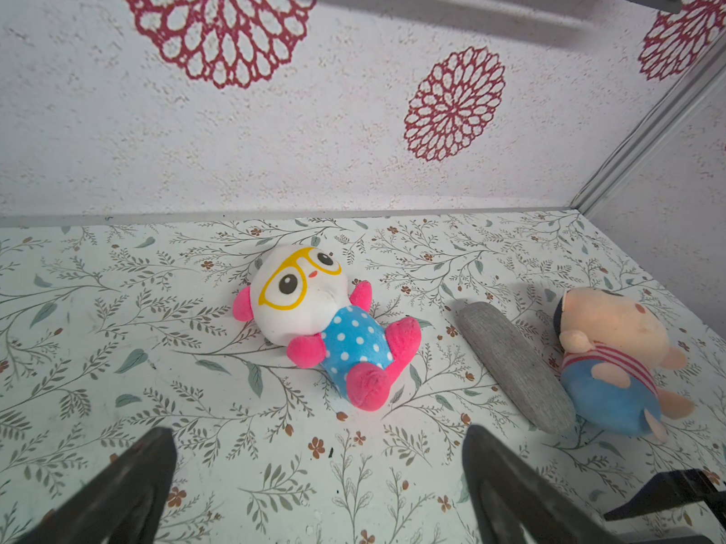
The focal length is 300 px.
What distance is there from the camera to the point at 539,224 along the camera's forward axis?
25.62 inches

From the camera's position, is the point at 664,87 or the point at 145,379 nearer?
the point at 145,379

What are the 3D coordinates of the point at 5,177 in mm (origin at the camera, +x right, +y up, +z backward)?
(-440, 110, -319)

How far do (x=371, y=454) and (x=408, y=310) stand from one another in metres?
0.179

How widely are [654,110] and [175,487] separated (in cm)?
96.5

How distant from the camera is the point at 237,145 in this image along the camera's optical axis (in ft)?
1.343

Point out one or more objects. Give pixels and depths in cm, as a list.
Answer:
- peach plush toy [609,357]: 38.9 cm

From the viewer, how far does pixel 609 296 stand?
43.3cm

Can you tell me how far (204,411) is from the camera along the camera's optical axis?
280 millimetres

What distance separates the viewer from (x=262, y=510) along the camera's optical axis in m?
0.249

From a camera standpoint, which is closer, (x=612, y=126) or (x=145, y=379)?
(x=145, y=379)

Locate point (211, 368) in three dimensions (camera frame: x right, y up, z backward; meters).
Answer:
(-0.162, -0.096, -0.307)

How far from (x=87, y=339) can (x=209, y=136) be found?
0.272 metres

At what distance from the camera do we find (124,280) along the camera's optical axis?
340mm

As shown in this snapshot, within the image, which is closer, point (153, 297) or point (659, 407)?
point (153, 297)

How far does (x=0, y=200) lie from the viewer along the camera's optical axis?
33.1 centimetres

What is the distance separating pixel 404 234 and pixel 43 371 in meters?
0.485

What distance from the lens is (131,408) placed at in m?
0.265
